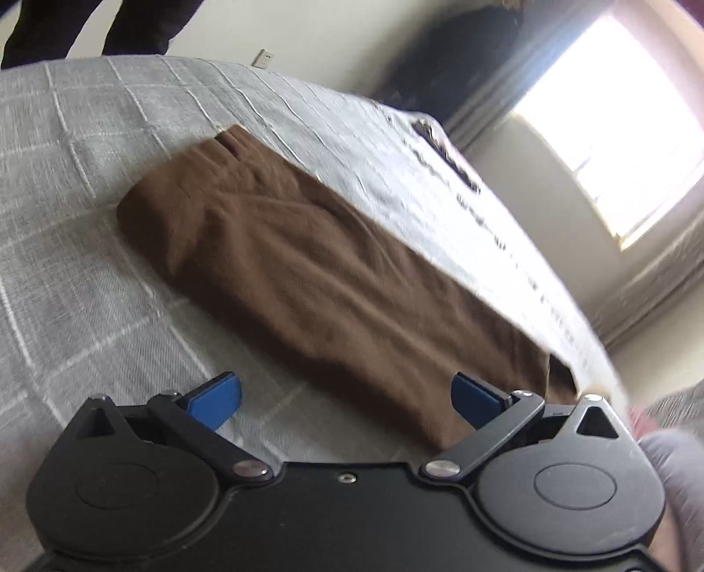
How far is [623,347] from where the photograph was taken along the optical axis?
1.883 meters

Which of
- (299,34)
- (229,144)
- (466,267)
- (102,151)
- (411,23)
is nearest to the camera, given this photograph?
(102,151)

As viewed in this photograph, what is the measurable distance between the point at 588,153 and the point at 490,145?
80.9cm

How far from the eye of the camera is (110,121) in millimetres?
169

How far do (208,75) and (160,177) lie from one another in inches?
8.99

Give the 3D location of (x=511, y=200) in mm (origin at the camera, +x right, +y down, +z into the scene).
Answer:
(1199, -706, 2066)

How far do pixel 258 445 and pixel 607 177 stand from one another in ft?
9.017

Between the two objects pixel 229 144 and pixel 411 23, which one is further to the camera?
pixel 411 23

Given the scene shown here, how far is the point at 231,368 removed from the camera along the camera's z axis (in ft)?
0.486

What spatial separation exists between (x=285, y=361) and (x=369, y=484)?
12.0 cm

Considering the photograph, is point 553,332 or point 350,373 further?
point 553,332

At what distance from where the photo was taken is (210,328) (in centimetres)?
15.3

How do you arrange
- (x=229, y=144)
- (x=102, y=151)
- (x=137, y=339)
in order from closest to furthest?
(x=137, y=339), (x=102, y=151), (x=229, y=144)

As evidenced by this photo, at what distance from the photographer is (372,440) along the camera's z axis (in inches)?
6.87

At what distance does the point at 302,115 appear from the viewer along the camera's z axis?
1.239 ft

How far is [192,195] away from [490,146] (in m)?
2.340

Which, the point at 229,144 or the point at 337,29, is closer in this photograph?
the point at 229,144

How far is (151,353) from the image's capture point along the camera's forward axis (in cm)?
12.4

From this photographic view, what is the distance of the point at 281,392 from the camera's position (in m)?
0.158

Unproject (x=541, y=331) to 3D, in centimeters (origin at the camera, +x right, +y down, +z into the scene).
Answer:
(37.9, 6.4, 54.6)

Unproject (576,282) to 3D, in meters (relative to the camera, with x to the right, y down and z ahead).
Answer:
(1.759, -0.124, 2.029)

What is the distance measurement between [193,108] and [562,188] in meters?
2.413

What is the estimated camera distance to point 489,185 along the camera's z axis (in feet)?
6.834
